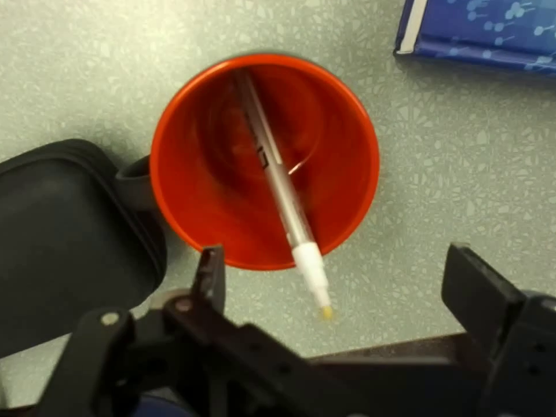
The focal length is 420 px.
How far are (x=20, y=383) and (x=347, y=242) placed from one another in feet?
0.937

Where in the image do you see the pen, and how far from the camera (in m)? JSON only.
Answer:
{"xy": [278, 179], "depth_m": 0.189}

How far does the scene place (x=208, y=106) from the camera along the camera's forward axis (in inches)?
8.48

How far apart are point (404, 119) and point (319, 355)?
178 millimetres

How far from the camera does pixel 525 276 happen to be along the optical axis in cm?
28.4

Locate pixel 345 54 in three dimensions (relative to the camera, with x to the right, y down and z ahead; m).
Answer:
(0.035, -0.081, 0.227)

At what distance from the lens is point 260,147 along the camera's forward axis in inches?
7.77

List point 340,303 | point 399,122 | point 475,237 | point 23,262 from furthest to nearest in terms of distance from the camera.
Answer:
1. point 340,303
2. point 475,237
3. point 399,122
4. point 23,262

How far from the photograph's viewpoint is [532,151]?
24.9cm

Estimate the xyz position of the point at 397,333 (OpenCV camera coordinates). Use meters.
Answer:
(0.083, 0.088, 0.305)

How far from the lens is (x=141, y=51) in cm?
22.6

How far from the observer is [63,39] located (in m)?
0.222

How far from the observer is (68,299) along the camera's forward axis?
231 mm

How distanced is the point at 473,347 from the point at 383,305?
7.3 centimetres

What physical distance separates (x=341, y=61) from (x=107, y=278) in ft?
0.564

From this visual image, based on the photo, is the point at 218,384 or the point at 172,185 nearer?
the point at 218,384

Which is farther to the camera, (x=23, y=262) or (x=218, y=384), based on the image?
(x=23, y=262)

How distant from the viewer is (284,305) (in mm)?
296
